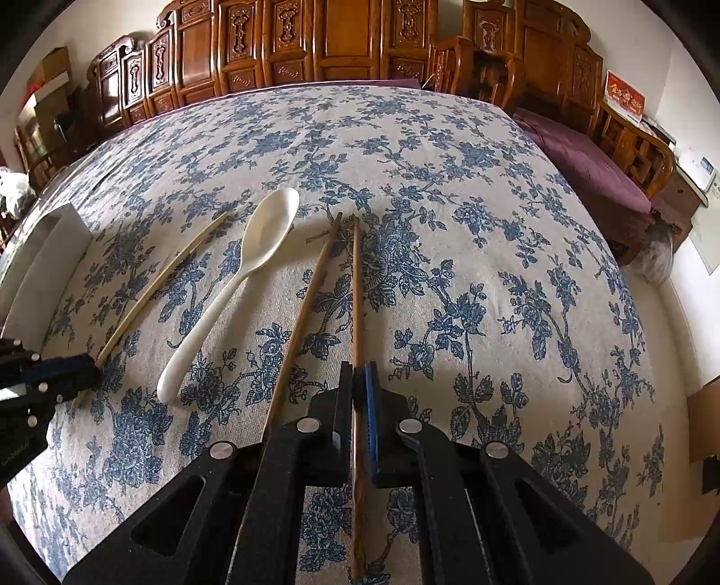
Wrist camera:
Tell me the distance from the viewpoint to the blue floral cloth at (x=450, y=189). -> ~21.3 cm
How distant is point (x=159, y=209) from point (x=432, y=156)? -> ~27.7 cm
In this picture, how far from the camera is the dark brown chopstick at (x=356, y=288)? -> ~15.4 cm
